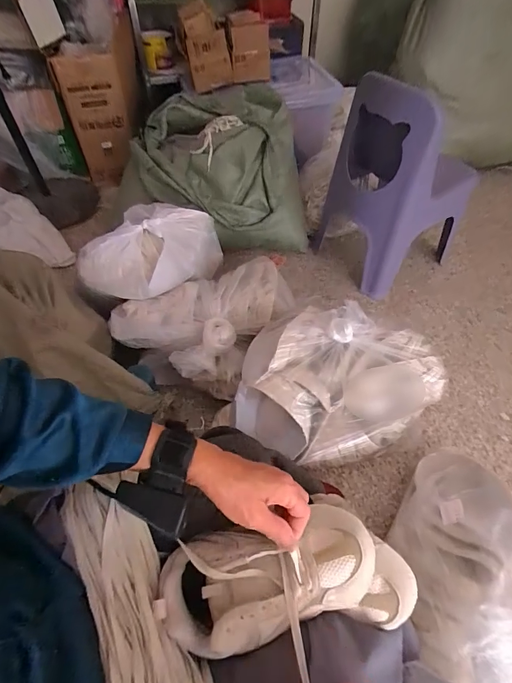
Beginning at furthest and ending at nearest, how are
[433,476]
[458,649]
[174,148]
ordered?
[174,148]
[433,476]
[458,649]

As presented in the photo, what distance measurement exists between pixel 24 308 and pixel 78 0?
4.990ft

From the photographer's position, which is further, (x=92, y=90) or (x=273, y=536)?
(x=92, y=90)

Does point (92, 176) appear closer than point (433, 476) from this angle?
No

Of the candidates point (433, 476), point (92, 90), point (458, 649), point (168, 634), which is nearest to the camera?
point (168, 634)

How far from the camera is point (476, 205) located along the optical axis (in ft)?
5.501

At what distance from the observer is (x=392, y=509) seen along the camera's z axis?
81.0 centimetres

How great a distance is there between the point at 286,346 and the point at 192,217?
0.438 meters

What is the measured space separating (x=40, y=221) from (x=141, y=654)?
147.8cm

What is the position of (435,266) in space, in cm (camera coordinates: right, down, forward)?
(63.6, -26.6, 127.6)

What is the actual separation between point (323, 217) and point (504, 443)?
2.946 feet

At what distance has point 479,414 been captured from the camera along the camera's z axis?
0.953 metres

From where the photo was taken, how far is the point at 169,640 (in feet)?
1.090

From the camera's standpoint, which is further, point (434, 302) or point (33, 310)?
point (434, 302)

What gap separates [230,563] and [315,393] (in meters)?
0.383

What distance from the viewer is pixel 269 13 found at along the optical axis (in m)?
1.426

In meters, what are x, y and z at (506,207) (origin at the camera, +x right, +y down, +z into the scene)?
(1.148, -0.612, 1.656)

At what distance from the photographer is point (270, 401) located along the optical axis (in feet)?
2.454

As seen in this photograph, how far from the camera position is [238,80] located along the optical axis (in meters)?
1.391

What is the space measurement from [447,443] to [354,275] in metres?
0.630

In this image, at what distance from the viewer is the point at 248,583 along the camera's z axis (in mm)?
365

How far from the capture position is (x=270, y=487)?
349 millimetres

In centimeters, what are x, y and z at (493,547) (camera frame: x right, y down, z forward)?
(40.7, 35.3, 61.4)
